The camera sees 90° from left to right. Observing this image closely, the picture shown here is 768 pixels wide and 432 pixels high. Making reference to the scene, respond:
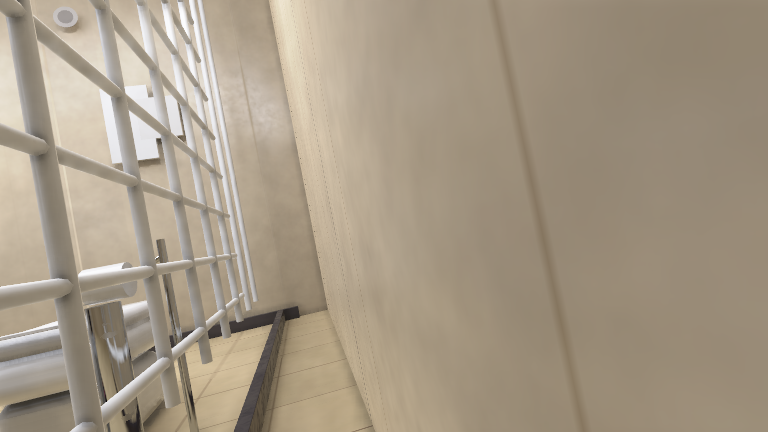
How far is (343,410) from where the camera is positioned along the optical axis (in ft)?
3.684

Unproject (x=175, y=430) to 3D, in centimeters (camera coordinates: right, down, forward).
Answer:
(-66.2, 68.1, 121.4)

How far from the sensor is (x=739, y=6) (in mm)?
74

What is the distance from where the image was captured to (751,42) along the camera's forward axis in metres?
0.074

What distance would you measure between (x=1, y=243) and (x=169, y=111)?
1293 millimetres

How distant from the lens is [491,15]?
15.4cm

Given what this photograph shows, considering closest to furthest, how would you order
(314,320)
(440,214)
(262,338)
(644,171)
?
(644,171) → (440,214) → (262,338) → (314,320)

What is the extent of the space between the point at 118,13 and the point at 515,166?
336.4 cm

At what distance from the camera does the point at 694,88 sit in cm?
8.5

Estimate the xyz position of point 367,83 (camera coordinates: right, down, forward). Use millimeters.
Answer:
(-16, -130, 376)

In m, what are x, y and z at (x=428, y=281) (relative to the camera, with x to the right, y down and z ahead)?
(0.035, 0.052, 0.302)

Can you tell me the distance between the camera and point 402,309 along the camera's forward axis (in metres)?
0.410

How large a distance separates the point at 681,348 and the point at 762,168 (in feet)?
0.165

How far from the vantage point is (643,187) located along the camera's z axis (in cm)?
10.2

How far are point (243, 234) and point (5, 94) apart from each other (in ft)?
5.771

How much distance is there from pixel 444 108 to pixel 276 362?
1.753m

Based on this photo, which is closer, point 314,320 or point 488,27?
point 488,27

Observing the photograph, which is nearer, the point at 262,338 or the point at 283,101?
the point at 262,338

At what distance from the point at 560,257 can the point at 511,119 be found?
0.058m

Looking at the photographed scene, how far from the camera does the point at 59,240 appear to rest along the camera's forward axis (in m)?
0.562

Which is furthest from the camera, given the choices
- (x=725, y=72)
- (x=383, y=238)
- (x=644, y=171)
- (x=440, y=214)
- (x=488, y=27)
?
(x=383, y=238)

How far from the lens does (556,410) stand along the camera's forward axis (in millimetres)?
162

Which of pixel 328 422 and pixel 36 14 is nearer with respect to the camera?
pixel 328 422
